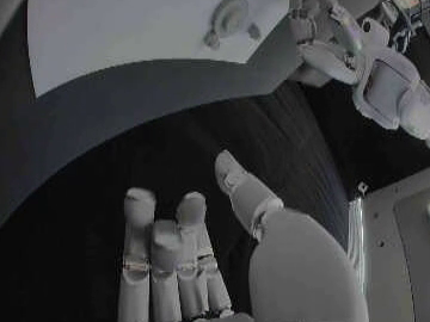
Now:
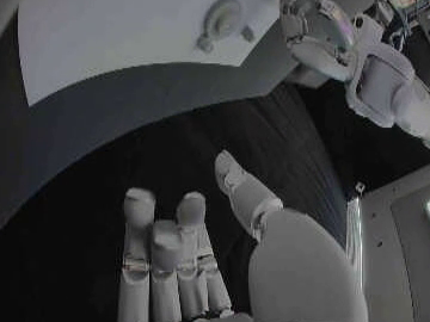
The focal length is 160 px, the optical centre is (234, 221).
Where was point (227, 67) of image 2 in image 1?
[233, 64]
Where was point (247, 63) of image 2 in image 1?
[253, 61]
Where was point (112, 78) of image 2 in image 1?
[118, 72]
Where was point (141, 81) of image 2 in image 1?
[147, 77]
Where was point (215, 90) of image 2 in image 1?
[220, 87]
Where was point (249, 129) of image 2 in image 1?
[252, 127]
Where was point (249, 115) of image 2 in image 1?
[252, 113]
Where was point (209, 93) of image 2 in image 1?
[214, 90]
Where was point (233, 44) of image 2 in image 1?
[239, 42]
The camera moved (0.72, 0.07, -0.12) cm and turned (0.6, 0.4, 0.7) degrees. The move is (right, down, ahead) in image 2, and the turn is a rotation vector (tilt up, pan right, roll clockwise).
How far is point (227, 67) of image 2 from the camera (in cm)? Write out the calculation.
Same point in image 1: (233, 64)
Lens distortion: small
Corrected for the turn = (233, 64) rotated by (-0.6, -0.4, -0.7) degrees = (230, 67)
Shift in x = 230 - 227 = 3 px, too small to triangulate
Estimated depth ≈ 29.7 cm
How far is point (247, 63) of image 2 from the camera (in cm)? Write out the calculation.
Same point in image 1: (253, 61)
Lens distortion: small
Corrected for the turn = (253, 61) rotated by (-0.6, -0.4, -0.7) degrees = (250, 64)
Shift in x = 250 - 247 = 3 px, too small to triangulate
Estimated depth ≈ 33.3 cm
